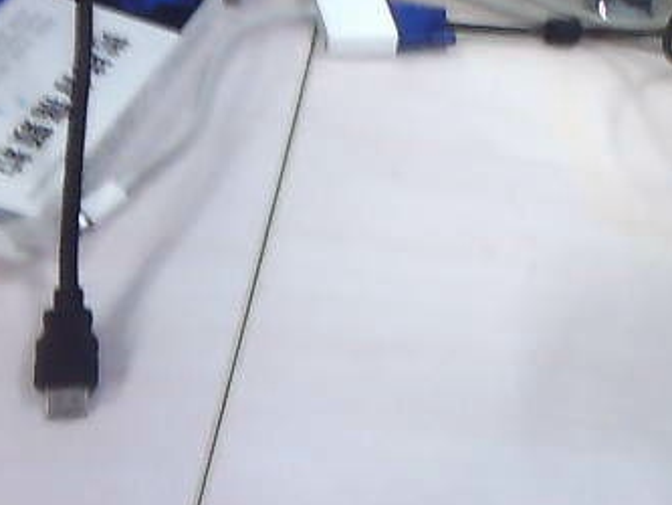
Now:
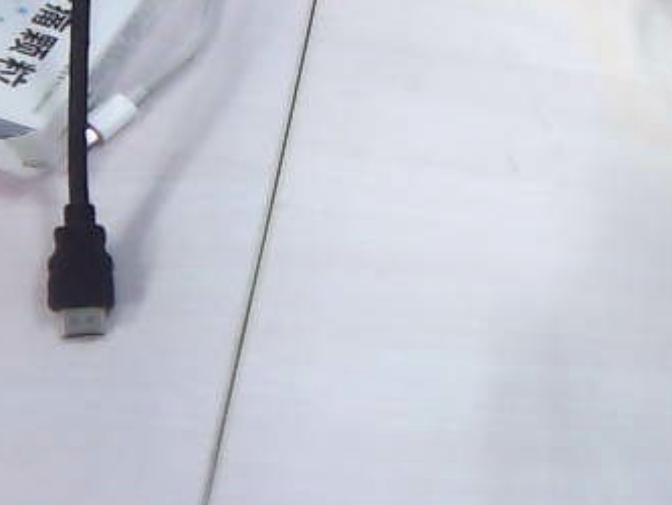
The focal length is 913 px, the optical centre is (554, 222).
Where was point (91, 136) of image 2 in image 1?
[83, 222]
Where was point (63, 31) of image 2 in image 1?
[60, 123]
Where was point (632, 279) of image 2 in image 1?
[600, 361]
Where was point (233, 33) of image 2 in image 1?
[222, 124]
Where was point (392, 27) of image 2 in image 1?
[374, 118]
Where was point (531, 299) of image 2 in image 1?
[502, 380]
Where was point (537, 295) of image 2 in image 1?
[508, 376]
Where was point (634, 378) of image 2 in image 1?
[601, 458]
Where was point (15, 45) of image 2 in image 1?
[13, 136]
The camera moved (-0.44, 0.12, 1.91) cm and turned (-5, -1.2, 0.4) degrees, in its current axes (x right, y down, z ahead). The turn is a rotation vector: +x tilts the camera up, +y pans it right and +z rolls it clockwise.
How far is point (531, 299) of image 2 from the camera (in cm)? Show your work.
Match in image 1: (502, 380)
Lens distortion: small
Corrected for the turn = (502, 380) rotated by (5, 1.2, -0.4) degrees = (522, 299)
Shift in x = 522 - 531 = -9 px, too small to triangulate
Depth by eye ~ 36.9 cm
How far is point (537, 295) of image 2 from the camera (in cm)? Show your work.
Match in image 1: (508, 376)
Lens distortion: small
Corrected for the turn = (508, 376) rotated by (5, 1.2, -0.4) degrees = (528, 295)
Shift in x = 528 - 537 = -9 px, too small to triangulate
Depth by eye ~ 37.0 cm
